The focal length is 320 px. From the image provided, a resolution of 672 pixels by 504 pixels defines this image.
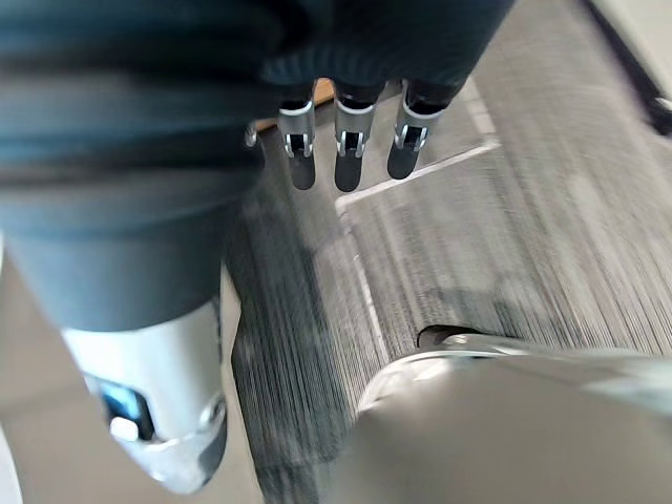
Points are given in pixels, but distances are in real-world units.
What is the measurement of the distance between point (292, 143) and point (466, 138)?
57.1cm

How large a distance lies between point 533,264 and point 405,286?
0.224 metres

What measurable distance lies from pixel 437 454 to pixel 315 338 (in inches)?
19.01

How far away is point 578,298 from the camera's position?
542 mm

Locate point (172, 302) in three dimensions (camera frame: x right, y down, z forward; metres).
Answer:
(-0.030, 0.008, 0.062)

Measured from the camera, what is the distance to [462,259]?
587mm

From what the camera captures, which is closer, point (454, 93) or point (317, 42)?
point (317, 42)

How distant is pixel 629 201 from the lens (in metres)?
0.545

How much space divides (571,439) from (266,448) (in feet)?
1.997

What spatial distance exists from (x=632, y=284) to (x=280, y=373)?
0.646m

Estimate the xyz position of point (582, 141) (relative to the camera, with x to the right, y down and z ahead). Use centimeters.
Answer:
(46.3, -22.4, 57.3)

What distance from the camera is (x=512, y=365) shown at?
192mm

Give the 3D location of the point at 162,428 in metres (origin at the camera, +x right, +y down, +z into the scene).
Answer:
(-0.037, 0.037, 0.072)

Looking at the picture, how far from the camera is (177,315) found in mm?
64

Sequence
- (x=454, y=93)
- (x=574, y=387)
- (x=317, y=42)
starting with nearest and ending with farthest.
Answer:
1. (x=317, y=42)
2. (x=454, y=93)
3. (x=574, y=387)

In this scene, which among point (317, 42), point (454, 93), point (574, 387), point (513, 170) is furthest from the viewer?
point (513, 170)

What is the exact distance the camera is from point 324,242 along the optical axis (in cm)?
65.7

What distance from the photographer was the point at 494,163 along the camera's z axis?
59.8cm

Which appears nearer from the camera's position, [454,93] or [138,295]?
[138,295]

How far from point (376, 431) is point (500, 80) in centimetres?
70.3

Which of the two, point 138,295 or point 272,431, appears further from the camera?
point 272,431

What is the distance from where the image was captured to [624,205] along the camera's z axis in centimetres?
54.6

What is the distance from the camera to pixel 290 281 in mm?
663
